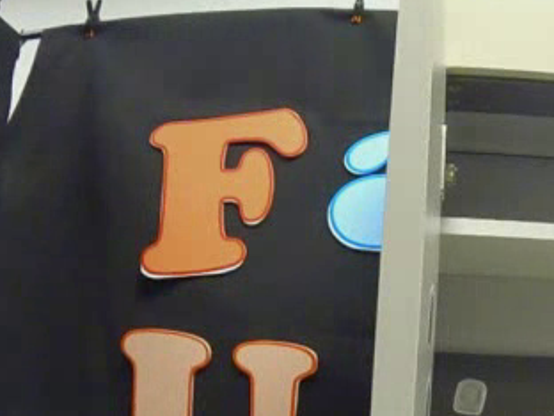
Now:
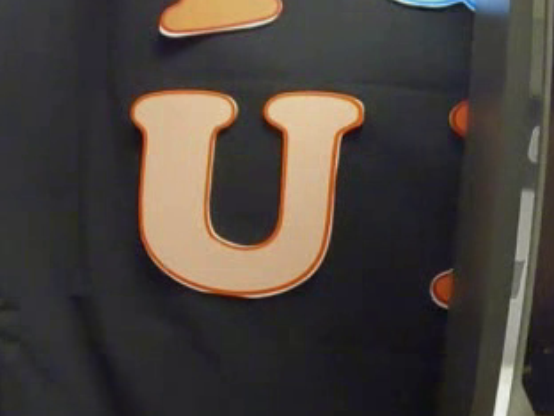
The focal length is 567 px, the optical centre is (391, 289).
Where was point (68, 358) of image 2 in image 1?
out of view
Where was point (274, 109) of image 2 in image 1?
[241, 355]
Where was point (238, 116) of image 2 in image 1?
[212, 359]
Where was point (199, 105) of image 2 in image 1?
[178, 345]
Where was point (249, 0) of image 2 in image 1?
[217, 245]
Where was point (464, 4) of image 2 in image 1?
hidden
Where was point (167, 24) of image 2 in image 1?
[148, 264]
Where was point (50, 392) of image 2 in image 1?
out of view
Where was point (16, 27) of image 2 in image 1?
[18, 245]
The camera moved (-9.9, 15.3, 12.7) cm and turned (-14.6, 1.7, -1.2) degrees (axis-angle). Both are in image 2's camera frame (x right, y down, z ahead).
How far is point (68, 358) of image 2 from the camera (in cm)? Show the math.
In image 1: out of view, so can't triangulate
Depth ≈ 75.7 cm
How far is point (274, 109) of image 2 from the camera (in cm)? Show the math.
In image 1: (241, 355)
Lens distortion: too large to triangulate
Depth ≈ 70.5 cm
